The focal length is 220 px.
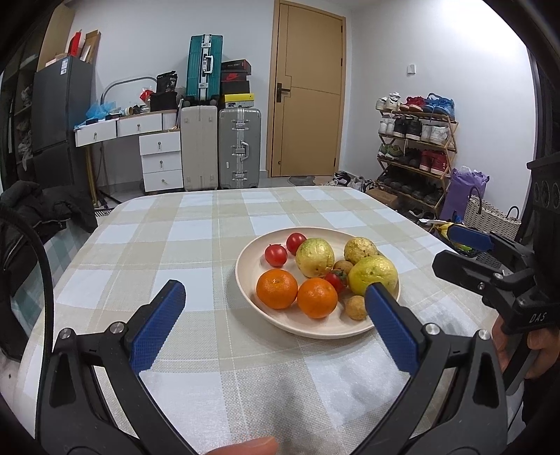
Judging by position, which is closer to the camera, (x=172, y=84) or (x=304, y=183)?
(x=172, y=84)

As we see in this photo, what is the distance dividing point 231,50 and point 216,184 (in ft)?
4.463

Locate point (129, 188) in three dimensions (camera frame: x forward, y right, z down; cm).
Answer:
(185.7, -151.6, -32.7)

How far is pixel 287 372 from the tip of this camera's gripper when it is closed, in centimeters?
12.2

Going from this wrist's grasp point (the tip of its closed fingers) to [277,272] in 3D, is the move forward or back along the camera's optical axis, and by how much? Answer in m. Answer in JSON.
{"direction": "forward", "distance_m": 0.119}

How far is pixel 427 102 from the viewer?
1258 mm

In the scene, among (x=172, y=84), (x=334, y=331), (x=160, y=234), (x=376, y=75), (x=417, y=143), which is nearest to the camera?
(x=334, y=331)

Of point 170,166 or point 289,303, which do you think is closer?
point 289,303

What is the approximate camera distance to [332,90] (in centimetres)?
204.8

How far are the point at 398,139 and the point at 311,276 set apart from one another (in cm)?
188.5

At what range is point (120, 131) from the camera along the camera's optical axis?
131.2 cm

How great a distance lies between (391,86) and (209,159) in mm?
1931

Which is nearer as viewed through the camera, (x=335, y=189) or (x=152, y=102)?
(x=335, y=189)

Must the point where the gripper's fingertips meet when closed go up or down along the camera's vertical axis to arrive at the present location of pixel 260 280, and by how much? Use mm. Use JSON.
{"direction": "down", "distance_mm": 36}

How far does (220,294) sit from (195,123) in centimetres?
148.7

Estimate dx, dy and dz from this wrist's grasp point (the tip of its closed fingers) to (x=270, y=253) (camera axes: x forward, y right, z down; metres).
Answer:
(0.178, -0.007, 0.014)

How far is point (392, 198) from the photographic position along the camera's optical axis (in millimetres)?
1673

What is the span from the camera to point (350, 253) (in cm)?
30.4

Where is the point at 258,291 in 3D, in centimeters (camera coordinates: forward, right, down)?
(24.1, -2.0, 8.4)

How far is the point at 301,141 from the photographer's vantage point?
2.176 meters

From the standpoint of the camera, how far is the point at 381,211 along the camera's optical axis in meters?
0.562

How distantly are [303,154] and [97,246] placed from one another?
85.72 inches

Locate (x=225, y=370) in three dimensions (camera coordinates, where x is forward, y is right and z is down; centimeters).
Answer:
(16.8, -4.9, 14.7)

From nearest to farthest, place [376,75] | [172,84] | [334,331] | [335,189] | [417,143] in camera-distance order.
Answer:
[334,331] → [335,189] → [172,84] → [417,143] → [376,75]

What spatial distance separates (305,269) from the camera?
28.3cm

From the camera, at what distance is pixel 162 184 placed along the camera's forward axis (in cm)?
157.9

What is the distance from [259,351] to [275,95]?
2.171 m
